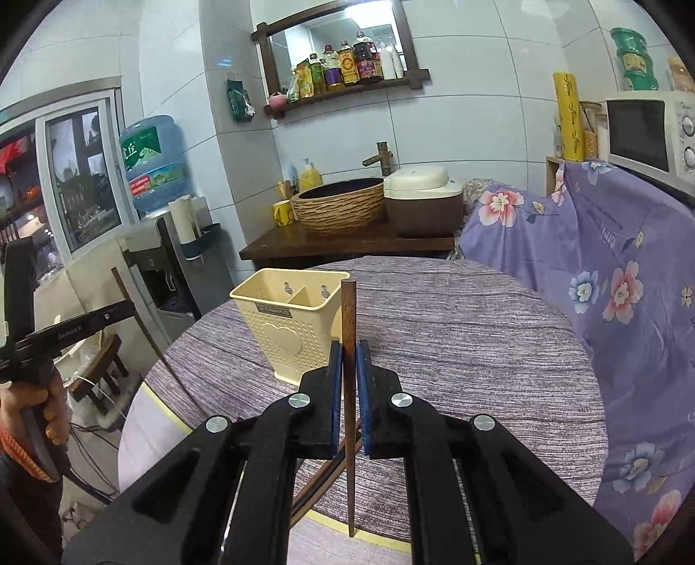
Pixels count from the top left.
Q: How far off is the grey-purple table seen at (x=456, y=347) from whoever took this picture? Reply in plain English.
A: The depth is 36cm.
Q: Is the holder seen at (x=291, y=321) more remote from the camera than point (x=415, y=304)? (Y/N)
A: N
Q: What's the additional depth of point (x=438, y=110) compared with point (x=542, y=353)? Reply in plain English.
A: 62cm farther.
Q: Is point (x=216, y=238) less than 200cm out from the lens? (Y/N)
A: Y
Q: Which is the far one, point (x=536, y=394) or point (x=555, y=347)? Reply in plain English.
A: Probably point (x=555, y=347).
